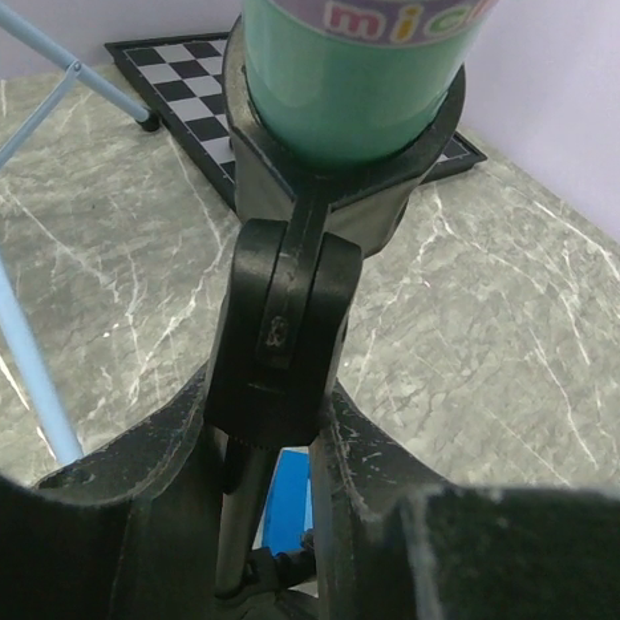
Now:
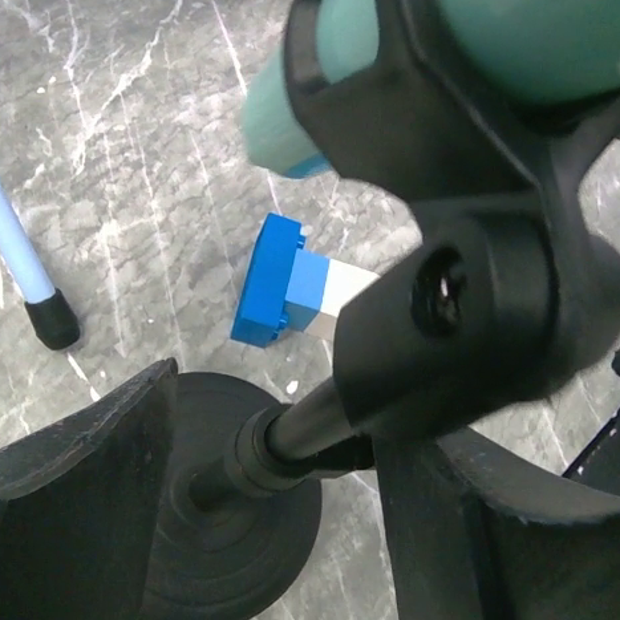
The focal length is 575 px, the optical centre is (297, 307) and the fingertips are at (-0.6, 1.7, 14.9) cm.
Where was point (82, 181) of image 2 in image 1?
[136, 410]
